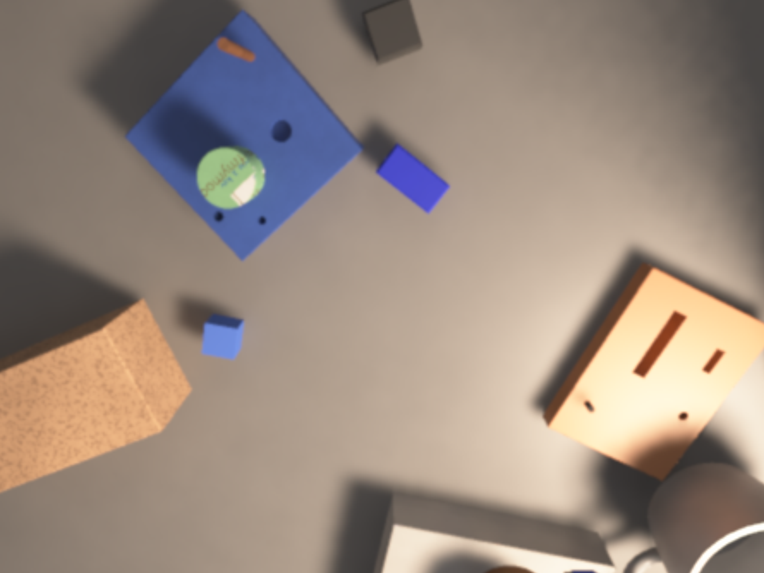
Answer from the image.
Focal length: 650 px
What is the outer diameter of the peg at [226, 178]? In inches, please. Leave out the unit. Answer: 1.1
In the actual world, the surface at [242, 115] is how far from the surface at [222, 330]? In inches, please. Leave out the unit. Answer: 4.9
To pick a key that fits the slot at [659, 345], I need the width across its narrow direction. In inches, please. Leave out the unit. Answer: 0.4
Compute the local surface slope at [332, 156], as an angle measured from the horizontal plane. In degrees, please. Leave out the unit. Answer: 0
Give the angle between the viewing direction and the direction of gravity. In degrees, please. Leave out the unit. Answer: 14
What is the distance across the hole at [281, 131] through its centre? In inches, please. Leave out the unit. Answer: 0.5
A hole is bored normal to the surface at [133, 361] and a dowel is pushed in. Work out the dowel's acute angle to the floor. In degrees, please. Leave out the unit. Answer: 1
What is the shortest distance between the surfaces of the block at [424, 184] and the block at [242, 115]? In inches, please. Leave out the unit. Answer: 0.5
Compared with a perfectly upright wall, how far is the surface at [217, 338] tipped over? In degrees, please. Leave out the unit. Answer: 90
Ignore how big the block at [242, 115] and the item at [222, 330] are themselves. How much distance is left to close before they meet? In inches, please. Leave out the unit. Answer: 1.8
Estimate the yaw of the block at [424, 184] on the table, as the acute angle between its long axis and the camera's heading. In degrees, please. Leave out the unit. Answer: 53
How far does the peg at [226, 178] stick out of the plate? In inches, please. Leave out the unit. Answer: 1.1
